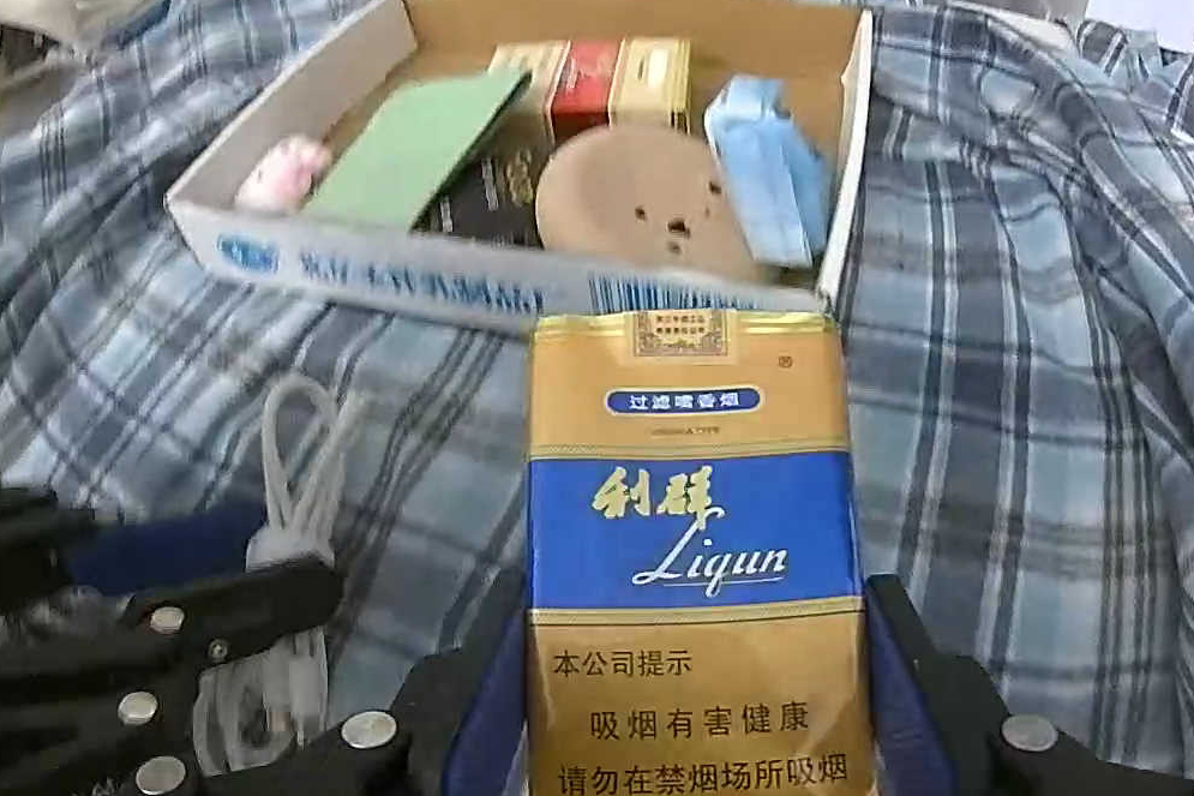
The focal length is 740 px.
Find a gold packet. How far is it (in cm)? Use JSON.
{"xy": [695, 635], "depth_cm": 10.6}
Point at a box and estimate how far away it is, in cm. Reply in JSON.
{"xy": [423, 28], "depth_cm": 33.2}
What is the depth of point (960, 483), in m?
0.20
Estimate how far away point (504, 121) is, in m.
0.26
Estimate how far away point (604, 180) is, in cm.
22.1
